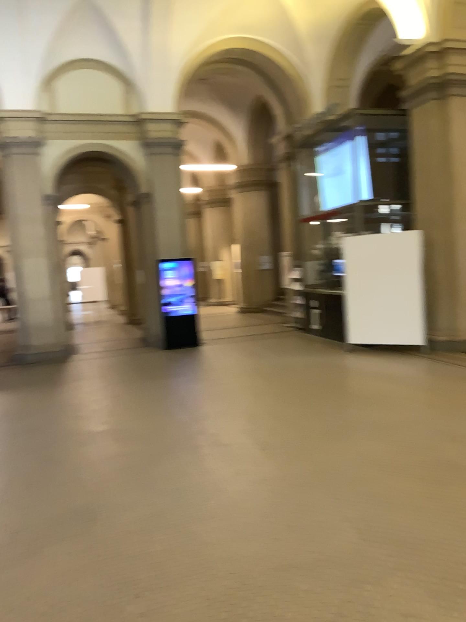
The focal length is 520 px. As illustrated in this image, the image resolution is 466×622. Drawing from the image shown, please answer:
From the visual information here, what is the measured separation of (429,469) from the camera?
3781 millimetres

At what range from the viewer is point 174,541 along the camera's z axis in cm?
301

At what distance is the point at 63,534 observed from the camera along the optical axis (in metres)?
3.21

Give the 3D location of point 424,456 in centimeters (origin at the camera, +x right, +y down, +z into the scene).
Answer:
(148, 117, 400)

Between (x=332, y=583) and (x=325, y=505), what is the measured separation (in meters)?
0.80

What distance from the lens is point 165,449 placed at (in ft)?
14.9

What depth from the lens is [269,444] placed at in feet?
14.6

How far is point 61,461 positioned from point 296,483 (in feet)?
6.71

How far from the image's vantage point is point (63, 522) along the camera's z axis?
3.37m

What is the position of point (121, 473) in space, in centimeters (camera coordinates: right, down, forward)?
(-87, 133, 408)

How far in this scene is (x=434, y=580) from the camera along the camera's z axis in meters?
2.50

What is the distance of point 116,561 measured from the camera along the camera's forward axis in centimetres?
287

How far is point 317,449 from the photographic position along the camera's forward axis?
4262mm

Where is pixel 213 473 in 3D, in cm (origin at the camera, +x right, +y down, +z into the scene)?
(-14, 129, 394)
